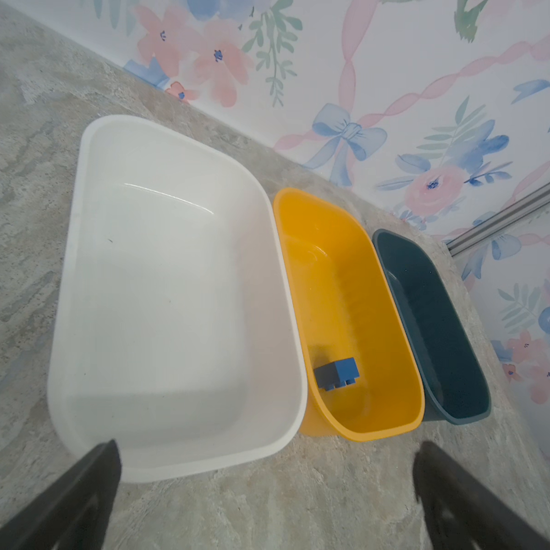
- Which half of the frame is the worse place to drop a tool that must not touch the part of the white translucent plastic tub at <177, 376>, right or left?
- left
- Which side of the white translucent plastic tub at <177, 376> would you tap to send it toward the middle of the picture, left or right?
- left
